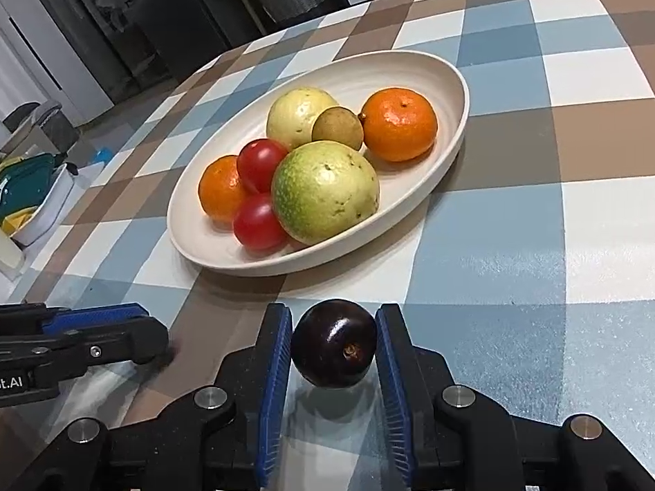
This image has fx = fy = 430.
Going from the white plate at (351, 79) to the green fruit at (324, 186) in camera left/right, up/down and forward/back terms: 1.8 centimeters to the left, 8.9 centimeters down and 13.2 centimeters back.
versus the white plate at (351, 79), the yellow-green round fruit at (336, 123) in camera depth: closer
